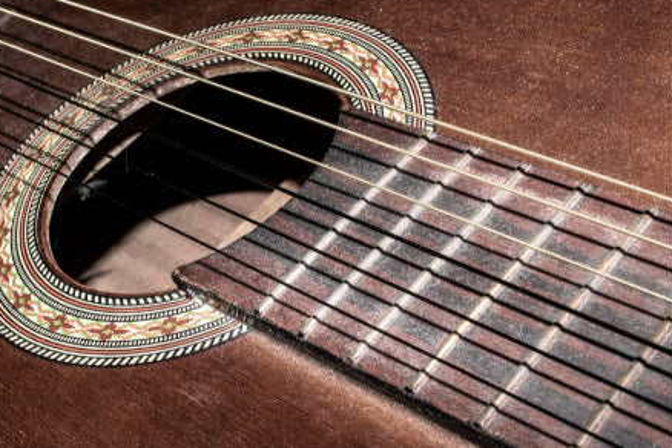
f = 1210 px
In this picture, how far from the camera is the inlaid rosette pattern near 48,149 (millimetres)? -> About 302 mm.
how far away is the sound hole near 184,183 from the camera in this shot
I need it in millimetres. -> Somewhere near 389 mm.
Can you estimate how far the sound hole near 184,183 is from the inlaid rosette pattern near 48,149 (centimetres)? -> About 9 cm, straight-line.
